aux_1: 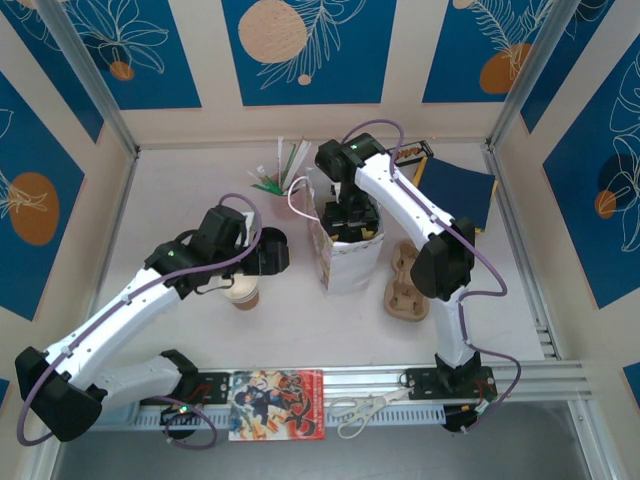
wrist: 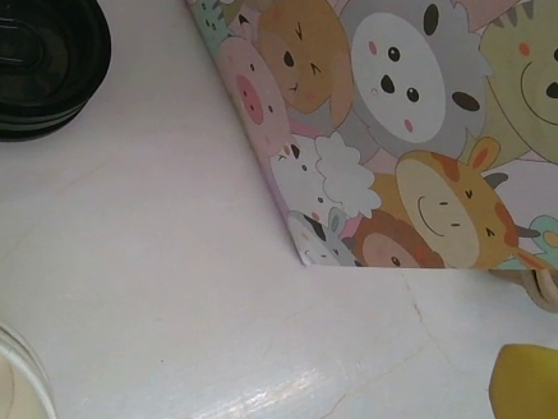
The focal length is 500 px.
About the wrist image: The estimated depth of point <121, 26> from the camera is 27.7 cm.
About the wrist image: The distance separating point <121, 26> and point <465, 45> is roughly 19.9 cm.
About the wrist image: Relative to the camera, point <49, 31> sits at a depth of 23.6 cm.
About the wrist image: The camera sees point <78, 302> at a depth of 25.5 cm.
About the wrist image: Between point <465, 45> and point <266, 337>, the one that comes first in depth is point <465, 45>.
